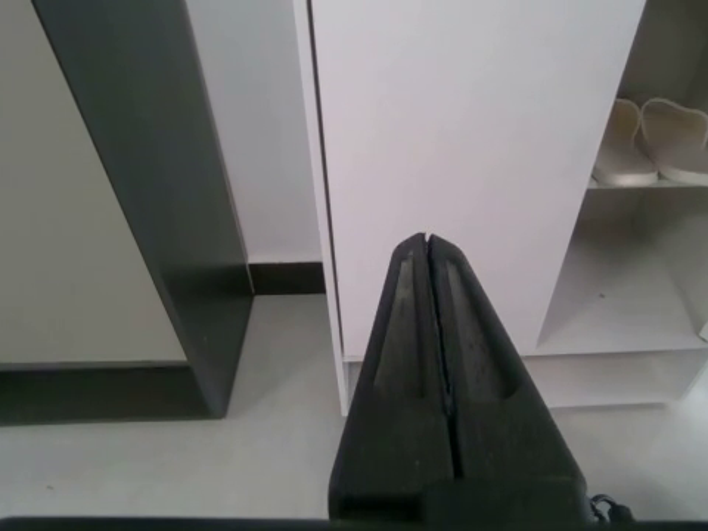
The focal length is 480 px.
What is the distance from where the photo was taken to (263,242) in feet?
2.75

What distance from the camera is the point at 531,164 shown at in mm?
429

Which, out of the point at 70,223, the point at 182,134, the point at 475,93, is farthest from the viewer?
the point at 182,134

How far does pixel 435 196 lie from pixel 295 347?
440mm

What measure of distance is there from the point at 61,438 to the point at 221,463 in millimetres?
238

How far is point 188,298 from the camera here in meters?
0.60

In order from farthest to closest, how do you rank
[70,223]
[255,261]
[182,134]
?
[255,261] > [182,134] > [70,223]

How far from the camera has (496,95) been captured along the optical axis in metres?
0.39

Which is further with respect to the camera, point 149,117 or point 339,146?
point 149,117

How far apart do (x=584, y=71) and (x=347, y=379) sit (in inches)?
18.00

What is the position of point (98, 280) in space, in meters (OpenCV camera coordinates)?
(-0.271, 0.017, 0.530)

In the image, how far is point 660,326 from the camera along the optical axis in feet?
2.04

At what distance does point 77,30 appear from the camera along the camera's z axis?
39.3cm

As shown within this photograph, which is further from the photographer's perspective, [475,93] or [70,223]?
[70,223]

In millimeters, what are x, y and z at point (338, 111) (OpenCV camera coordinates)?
(-12, -127, 401)

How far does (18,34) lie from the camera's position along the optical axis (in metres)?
0.37

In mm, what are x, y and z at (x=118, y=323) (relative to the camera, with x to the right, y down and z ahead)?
(-270, 68, 574)

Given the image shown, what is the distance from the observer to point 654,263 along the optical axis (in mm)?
707

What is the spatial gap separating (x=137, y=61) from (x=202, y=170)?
0.19 m

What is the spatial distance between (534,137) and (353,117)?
15.9 centimetres

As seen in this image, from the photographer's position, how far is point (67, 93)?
1.305 ft

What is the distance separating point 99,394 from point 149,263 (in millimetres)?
301

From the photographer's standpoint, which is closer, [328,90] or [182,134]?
[328,90]
